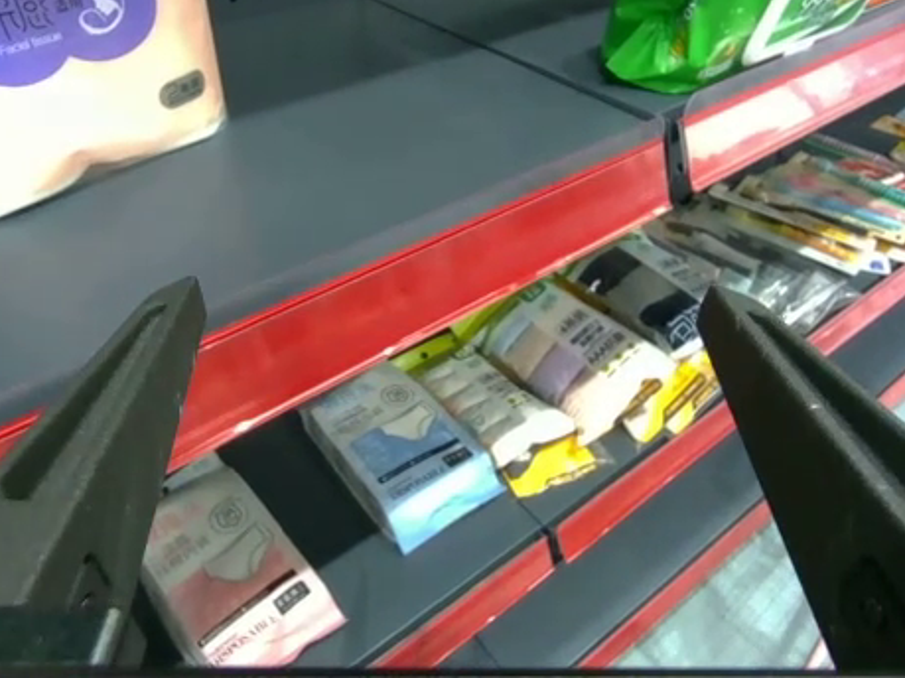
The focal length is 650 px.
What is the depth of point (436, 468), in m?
0.638
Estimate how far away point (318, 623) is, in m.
0.558
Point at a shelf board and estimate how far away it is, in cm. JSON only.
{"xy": [393, 188], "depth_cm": 30.1}
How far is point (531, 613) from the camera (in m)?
0.950
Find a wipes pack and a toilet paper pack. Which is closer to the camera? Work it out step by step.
Wipes pack: at (411, 460), depth ≈ 64.8 cm
Toilet paper pack: at (235, 586), depth ≈ 56.4 cm
Depths: 56.4 < 64.8
Answer: toilet paper pack
